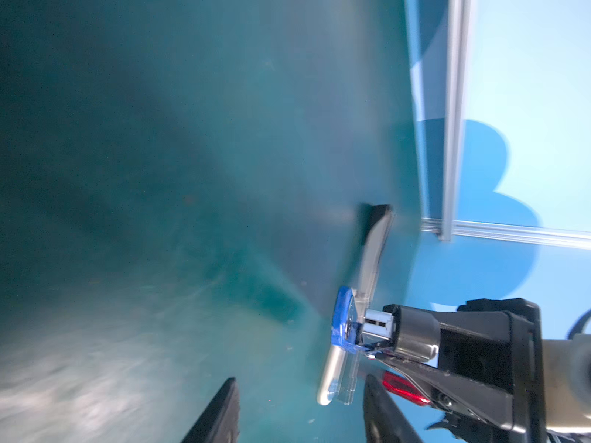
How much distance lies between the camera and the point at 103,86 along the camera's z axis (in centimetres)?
10.7

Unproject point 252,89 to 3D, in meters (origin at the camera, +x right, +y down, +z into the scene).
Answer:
(-0.028, -0.081, 0.173)

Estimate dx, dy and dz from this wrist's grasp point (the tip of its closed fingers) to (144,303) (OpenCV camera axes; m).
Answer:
(-0.078, -0.020, 0.036)

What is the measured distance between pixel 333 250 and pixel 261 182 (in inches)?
5.77

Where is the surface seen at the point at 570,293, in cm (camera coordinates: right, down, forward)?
(73.9, 17.9, 63.5)

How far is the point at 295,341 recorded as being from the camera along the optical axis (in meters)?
0.25

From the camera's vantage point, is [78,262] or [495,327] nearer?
[78,262]

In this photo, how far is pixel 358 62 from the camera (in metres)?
0.30

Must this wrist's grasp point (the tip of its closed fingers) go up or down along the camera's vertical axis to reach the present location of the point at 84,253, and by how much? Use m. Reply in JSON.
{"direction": "up", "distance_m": 0.047}

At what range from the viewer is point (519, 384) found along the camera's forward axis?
0.14 metres

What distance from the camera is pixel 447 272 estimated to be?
0.77 m

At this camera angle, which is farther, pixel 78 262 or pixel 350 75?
pixel 350 75

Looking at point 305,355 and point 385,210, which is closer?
point 305,355

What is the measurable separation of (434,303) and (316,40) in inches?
30.16

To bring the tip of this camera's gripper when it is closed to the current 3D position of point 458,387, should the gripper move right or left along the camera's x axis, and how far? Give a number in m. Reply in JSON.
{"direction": "right", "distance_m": 0.103}

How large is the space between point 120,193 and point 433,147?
2.162 ft

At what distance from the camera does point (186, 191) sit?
0.14m

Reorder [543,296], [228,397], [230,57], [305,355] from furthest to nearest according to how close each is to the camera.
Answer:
[543,296] > [305,355] > [230,57] > [228,397]

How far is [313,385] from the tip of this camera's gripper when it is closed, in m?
0.25

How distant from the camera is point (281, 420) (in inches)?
9.66

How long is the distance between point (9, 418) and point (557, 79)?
0.70 meters

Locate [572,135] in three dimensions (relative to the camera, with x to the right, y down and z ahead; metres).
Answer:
(0.532, -0.154, 0.481)

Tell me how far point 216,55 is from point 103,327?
0.14 meters

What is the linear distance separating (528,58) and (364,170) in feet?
1.13

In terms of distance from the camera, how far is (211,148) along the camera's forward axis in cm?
15.1

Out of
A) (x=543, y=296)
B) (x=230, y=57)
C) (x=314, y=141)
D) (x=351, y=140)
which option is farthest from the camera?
(x=543, y=296)

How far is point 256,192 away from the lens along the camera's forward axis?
18.5 centimetres
